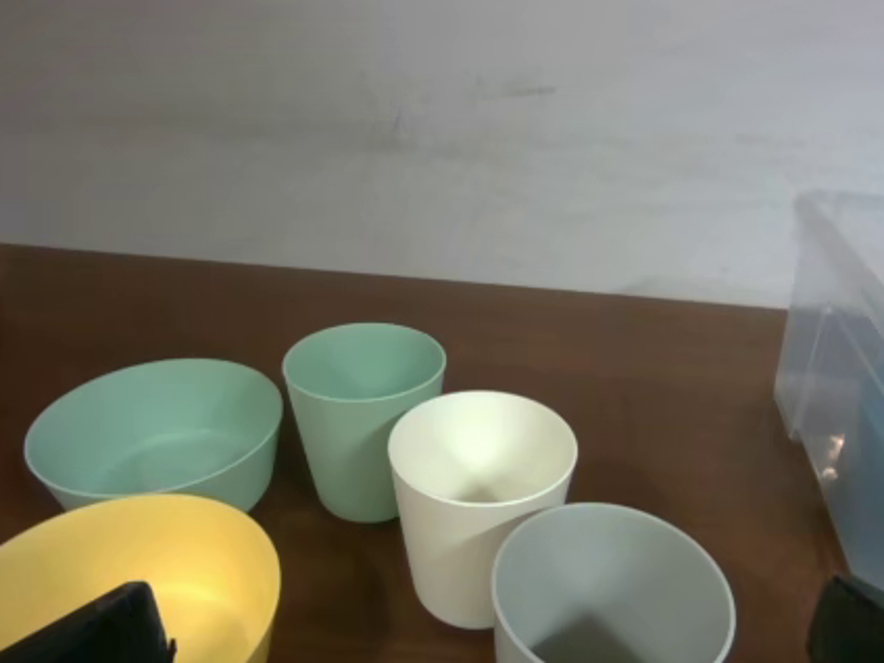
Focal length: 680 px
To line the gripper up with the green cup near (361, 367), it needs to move 7.4 centimetres left.
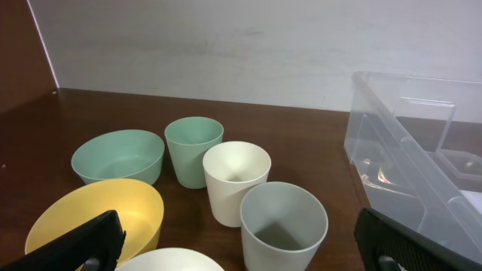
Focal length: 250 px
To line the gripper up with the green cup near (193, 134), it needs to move 7.4 centimetres left.
